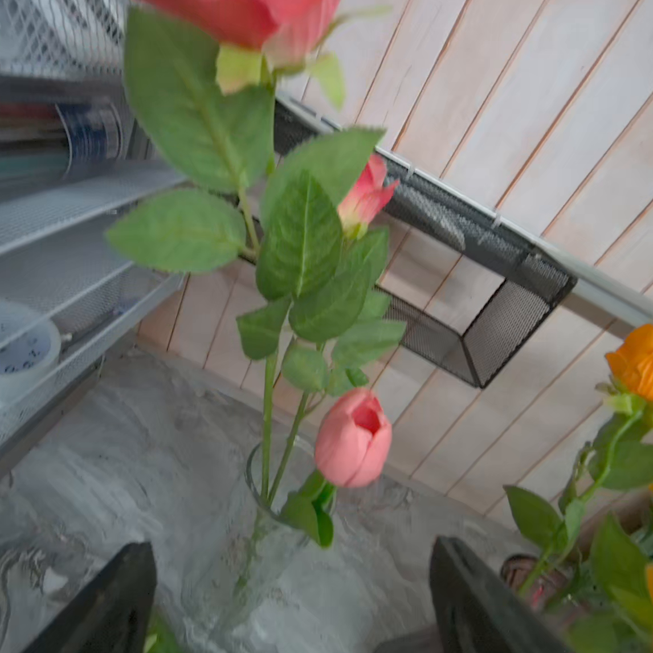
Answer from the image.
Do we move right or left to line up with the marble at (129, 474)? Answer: left
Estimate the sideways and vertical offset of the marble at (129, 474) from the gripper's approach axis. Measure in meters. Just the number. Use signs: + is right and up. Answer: -0.190, -0.249
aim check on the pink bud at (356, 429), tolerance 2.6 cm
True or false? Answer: False
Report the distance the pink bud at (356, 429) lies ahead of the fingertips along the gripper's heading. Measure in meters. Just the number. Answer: 0.072
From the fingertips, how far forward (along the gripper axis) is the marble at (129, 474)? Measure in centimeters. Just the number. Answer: 26.9
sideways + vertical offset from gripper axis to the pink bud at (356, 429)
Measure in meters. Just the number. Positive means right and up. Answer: 0.029, -0.023
